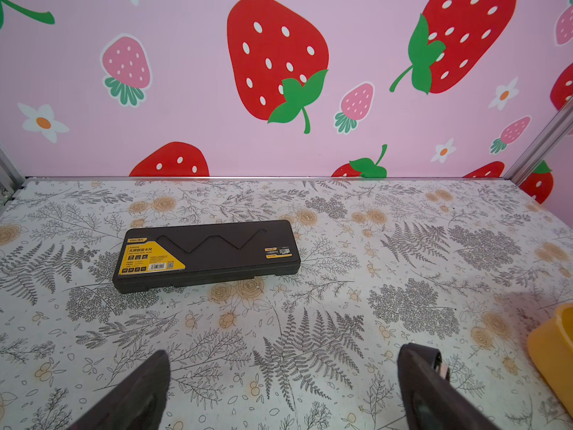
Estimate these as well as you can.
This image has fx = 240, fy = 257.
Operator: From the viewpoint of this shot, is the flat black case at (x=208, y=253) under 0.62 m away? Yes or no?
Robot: yes
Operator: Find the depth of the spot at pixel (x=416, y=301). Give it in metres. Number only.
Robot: 0.359
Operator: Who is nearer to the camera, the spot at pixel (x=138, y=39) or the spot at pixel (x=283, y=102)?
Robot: spot at pixel (x=138, y=39)
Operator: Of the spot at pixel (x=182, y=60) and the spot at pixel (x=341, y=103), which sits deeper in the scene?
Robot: spot at pixel (x=341, y=103)
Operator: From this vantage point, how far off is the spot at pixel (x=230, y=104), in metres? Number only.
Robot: 0.453
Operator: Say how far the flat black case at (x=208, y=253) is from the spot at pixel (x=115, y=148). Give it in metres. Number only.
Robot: 0.295
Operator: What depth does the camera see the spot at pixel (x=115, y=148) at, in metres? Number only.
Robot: 0.461
